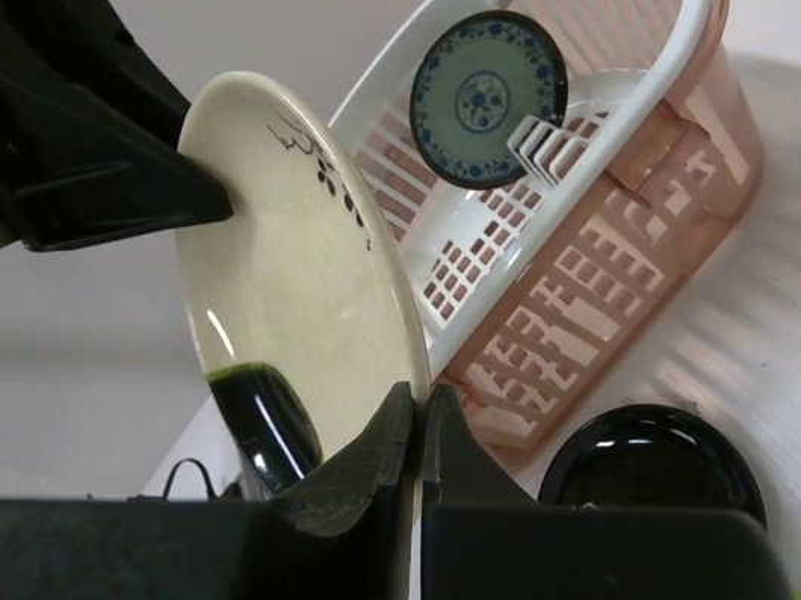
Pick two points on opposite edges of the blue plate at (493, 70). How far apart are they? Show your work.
True size ≈ 14.8 cm
Edge pixels: (433, 171), (539, 26)
Size in the image = √((539 − 433)² + (171 − 26)²) = 180 px
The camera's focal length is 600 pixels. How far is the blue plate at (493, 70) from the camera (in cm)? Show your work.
Distance = focal length × true size ÷ size in the image = 600 × 14.8 ÷ 180 = 49.3 cm
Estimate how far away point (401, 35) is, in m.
0.517
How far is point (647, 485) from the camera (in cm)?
37.1
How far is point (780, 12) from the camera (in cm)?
44.8
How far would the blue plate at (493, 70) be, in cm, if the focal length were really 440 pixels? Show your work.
Distance = focal length × true size ÷ size in the image = 440 × 14.8 ÷ 180 = 36.2 cm
